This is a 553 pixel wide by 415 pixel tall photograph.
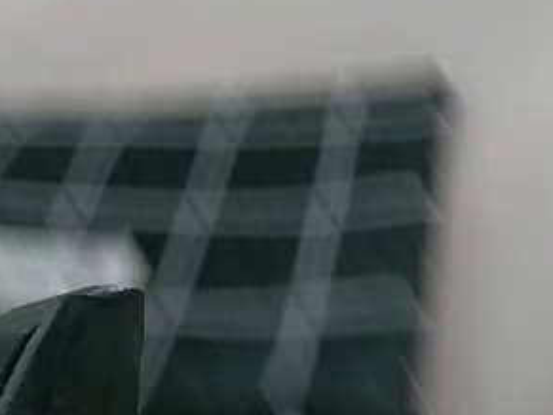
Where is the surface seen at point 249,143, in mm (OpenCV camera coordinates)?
(-8, -20, 240)

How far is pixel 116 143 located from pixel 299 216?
8.4 cm

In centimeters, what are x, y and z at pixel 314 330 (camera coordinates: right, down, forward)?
(0.9, 2.9, 17.5)

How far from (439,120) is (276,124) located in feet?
0.176

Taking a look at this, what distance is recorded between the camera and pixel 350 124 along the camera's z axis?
0.765 feet

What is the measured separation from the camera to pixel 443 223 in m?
0.191

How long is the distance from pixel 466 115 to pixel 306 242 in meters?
0.064

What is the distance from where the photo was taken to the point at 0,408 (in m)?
0.064

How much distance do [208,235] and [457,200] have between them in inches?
2.74

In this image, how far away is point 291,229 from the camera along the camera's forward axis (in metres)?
0.205

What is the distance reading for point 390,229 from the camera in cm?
19.4

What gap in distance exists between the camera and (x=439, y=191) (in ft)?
0.657

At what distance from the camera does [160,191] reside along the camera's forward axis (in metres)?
0.234

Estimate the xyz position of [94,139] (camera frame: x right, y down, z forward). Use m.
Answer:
(-0.063, -0.023, 0.267)

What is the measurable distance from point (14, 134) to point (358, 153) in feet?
0.441

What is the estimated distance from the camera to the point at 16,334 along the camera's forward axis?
0.074 meters

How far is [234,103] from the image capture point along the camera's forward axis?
26.2 centimetres
